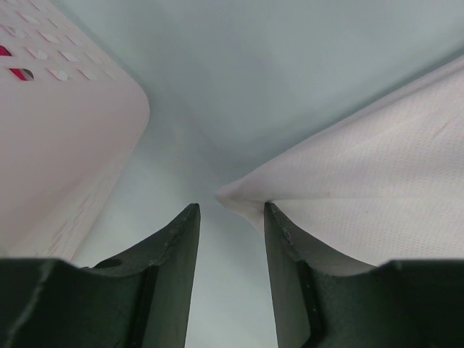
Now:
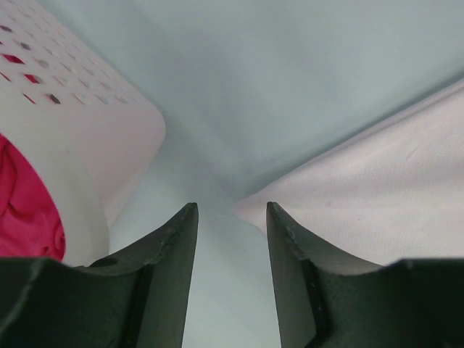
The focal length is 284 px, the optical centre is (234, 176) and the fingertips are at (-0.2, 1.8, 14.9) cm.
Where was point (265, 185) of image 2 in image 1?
[253, 169]
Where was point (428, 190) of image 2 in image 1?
[460, 178]
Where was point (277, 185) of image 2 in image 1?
[267, 169]
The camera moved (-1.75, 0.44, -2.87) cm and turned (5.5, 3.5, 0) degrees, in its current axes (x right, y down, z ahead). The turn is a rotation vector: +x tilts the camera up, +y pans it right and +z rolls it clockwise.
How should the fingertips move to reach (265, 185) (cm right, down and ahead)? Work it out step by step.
Same point in image 1: (253, 169)
Lens distortion: small
With the camera's turn undone = (253, 169) rotated by (-5.5, -3.5, 0) degrees = (236, 196)
Parallax in x = 236 − 265 = -29 px
Pixels from centre = 236 − 234 = 2 px
Depth = (focal length × move right − pixels from centre × move ahead) ÷ parallax = (284 × (-1.75) − 2 × (-2.87)) ÷ (-29) = (-497 − (-5.74)) ÷ (-29) = -491.26 ÷ (-29) = 16.9 cm
Right of the camera = (x − centre x) × depth ÷ focal length = (265 − 234) × 16.9 ÷ 284 = 1.8 cm
Down from the camera = (y − centre y) × depth ÷ focal length = (185 − 176) × 16.9 ÷ 284 = 0.5 cm
From the fingertips = (right, down, depth) − fingertips = (1.8, 0.5, 16.9) − (-0.2, 1.8, 14.9) = (2.0, -1.3, 2.0) cm
Would the fingertips close on that exact spot? no
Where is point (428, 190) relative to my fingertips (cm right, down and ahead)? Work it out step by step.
Same point in image 1: (460, 178)
Lens distortion: small
With the camera's turn undone = (460, 178) rotated by (-5.5, -3.5, 0) degrees = (434, 205)
Parallax in y = 205 − 190 = 15 px
Pixels from centre = 205 − 176 = 29 px
Depth = (focal length × move down − pixels from centre × move ahead) ÷ parallax = (284 × 0.44 − 29 × (-2.87)) ÷ 15 = (124.96 − (-83.23)) ÷ 15 = 208.19 ÷ 15 = 13.9 cm
Right of the camera = (x − centre x) × depth ÷ focal length = (428 − 234) × 13.9 ÷ 284 = 9.5 cm
Down from the camera = (y − centre y) × depth ÷ focal length = (190 − 176) × 13.9 ÷ 284 = 0.7 cm
From the fingertips = (right, down, depth) − fingertips = (9.5, 0.7, 13.9) − (-0.2, 1.8, 14.9) = (9.7, -1.1, -1.0) cm
Would the fingertips close on that exact spot? no
